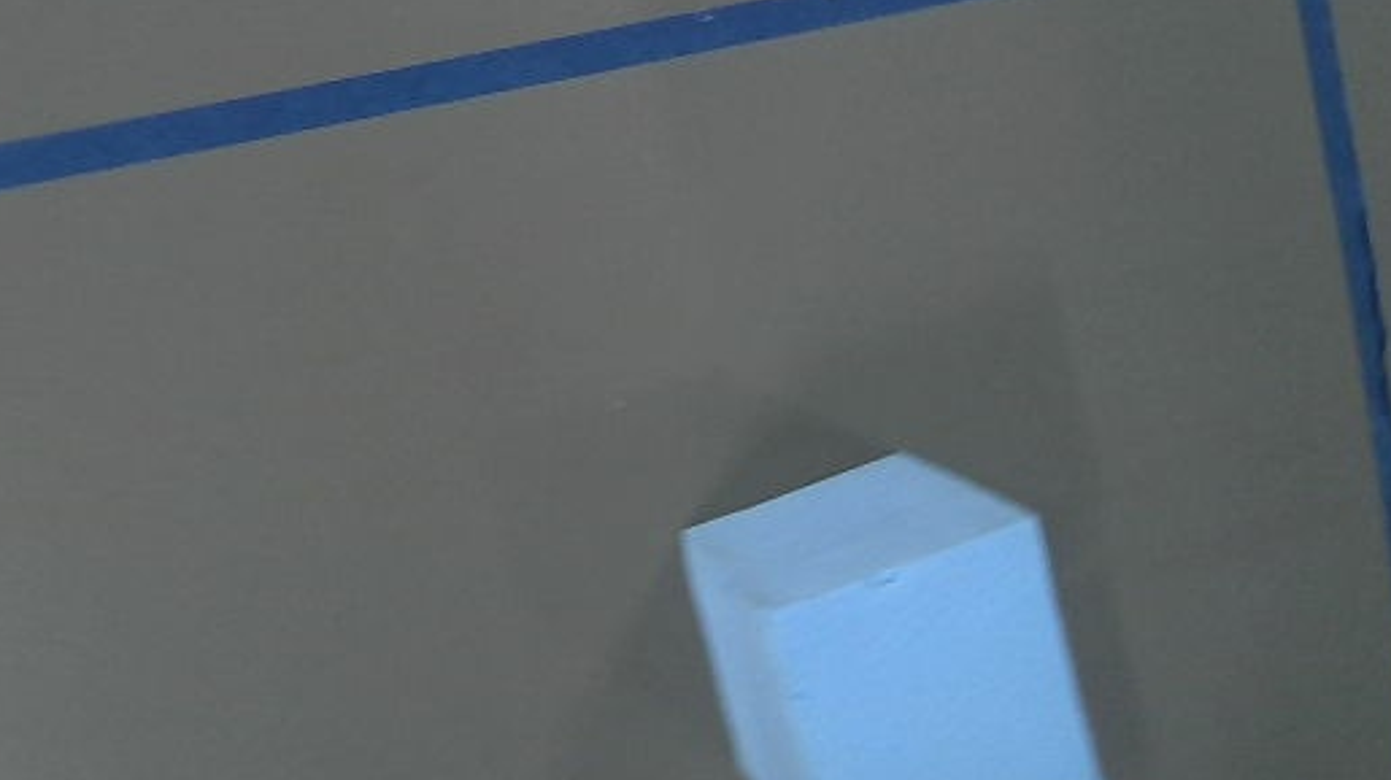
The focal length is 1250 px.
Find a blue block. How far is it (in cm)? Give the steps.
Pixel: (876, 611)
Edge pixels: (721, 705), (1058, 616)
Size in pixels = √((1058 - 721)² + (705 - 616)²) = 349 px
Actual size ≈ 7.9 cm
Depth = focal length · actual size / size in pixels = 1250 · 7.9 / 349 = 28.3 cm
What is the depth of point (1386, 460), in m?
0.336
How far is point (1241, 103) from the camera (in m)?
0.323
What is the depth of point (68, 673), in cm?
27.0
